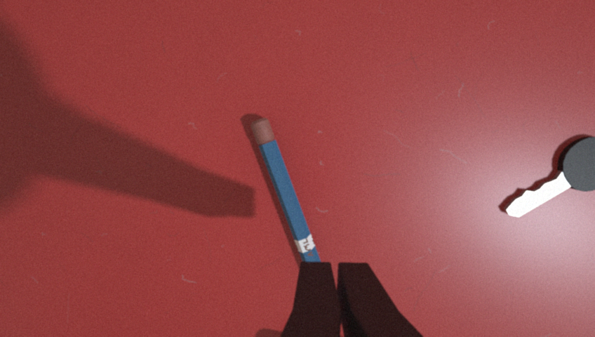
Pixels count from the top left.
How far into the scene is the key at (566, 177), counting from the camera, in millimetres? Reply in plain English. Looks like 133 millimeters.
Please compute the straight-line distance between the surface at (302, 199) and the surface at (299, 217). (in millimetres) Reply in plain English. Somewhere around 9 millimeters.
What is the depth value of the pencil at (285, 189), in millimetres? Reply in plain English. It's about 128 millimeters away.
